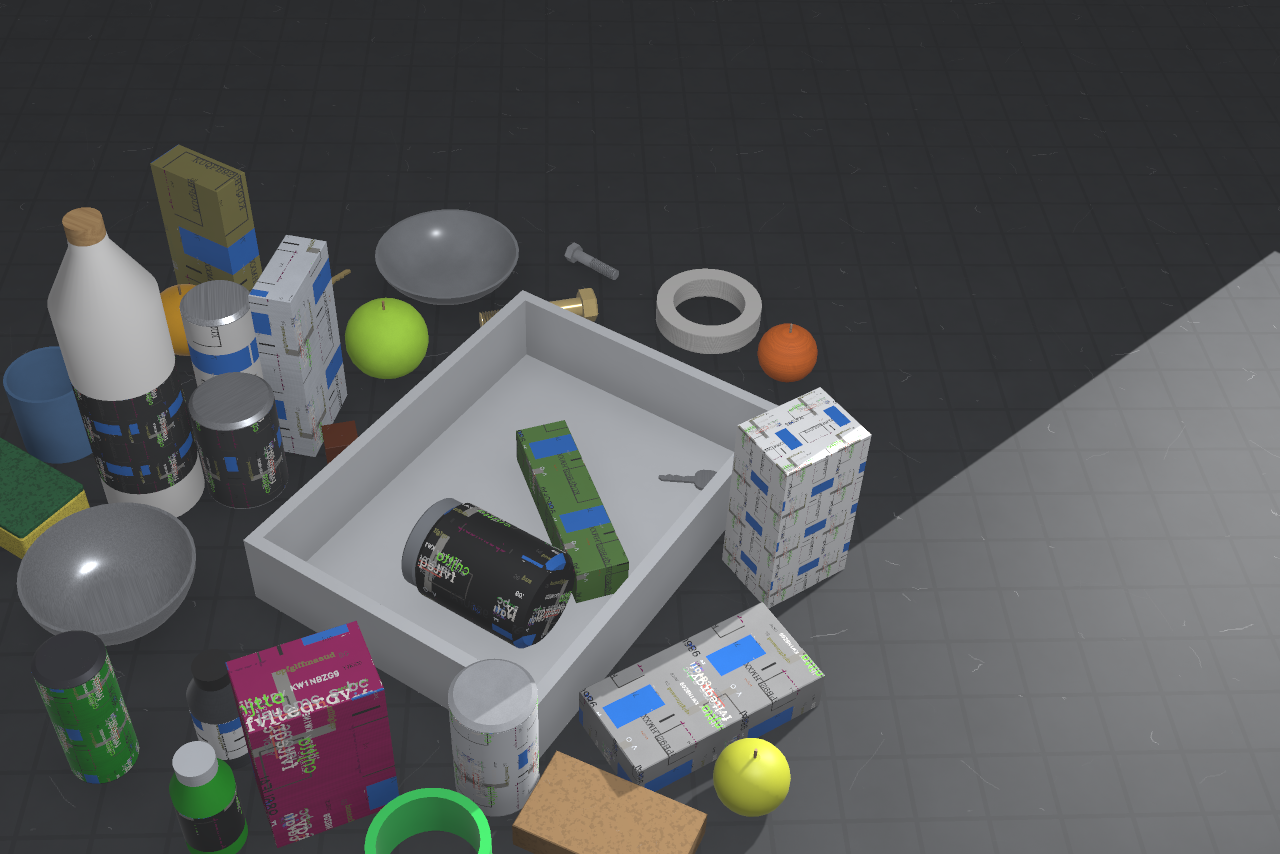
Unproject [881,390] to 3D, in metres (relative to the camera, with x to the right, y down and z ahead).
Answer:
(0.245, -0.037, 1.546)

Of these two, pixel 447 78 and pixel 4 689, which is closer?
pixel 4 689

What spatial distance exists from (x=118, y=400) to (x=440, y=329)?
1.297 ft

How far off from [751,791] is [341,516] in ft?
1.511

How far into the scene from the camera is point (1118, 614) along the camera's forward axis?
1.350m

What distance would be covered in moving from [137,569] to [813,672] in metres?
0.596

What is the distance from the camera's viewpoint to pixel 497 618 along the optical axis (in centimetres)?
124.9

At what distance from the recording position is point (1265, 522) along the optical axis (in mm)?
1436

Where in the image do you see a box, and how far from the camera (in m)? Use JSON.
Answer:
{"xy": [206, 218], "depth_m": 1.490}

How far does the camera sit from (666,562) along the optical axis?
1.296m

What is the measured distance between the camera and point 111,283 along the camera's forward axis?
1.215 meters

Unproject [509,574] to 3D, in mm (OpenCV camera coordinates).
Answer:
(-107, 121, 1244)

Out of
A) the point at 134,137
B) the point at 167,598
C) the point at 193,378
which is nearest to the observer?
the point at 167,598

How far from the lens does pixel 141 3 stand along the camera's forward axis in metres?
2.032

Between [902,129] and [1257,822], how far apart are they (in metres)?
0.976

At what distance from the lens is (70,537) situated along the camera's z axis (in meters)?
1.323

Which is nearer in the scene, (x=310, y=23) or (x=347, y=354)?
(x=347, y=354)

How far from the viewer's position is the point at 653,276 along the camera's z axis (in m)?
1.663
